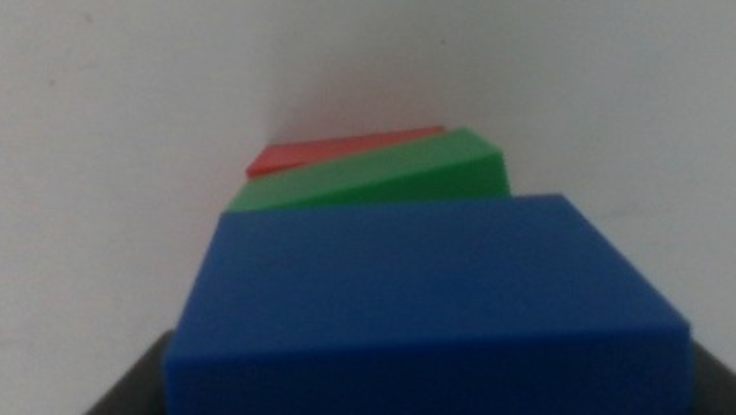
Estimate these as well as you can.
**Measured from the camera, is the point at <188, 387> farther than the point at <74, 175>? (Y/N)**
N

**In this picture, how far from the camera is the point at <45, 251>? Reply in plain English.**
The point at <45, 251> appears at a camera distance of 26.1 cm.

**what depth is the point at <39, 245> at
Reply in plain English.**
In this image, the depth of the point at <39, 245> is roughly 26.1 cm.

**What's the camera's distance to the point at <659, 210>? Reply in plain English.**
The distance between the lens and the point at <659, 210> is 26.8 cm.

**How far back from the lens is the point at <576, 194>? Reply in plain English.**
Judging by eye, the point at <576, 194> is 26.7 cm from the camera.

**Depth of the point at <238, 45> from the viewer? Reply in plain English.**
In this image, the depth of the point at <238, 45> is roughly 25.5 cm.

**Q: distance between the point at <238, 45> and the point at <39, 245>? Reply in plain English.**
The distance from the point at <238, 45> to the point at <39, 245> is 7.8 cm.

